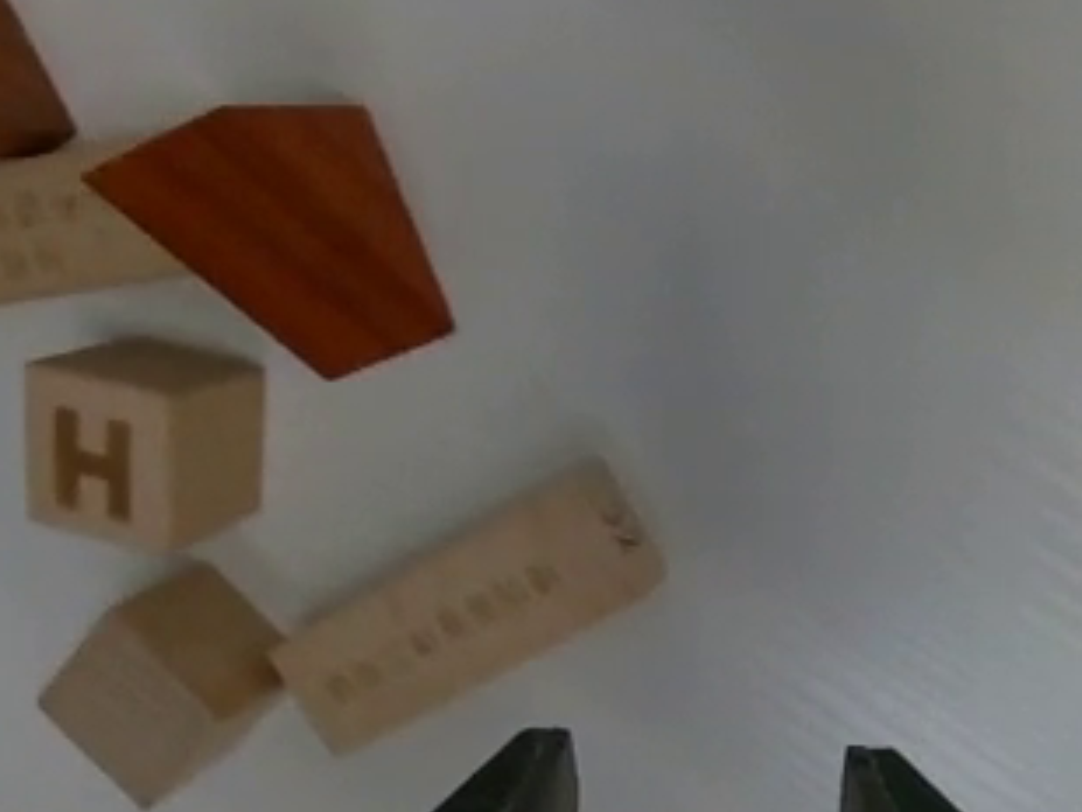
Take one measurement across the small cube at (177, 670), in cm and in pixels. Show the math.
True size: about 4.1 cm
Edges: (90, 758), (246, 602)
Apparent size = sqrt((246 - 90)^2 + (758 - 602)^2) = 221 px
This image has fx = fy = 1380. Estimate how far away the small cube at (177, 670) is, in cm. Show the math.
Distance = focal length * true size / apparent size = 1380 * 4.1 / 221 = 25.6 cm
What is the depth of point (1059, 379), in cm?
22.0
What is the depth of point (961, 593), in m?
0.235
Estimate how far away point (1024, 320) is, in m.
0.219
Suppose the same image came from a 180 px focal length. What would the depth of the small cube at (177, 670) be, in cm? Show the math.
Distance = focal length * true size / apparent size = 180 * 4.1 / 221 = 3.3 cm
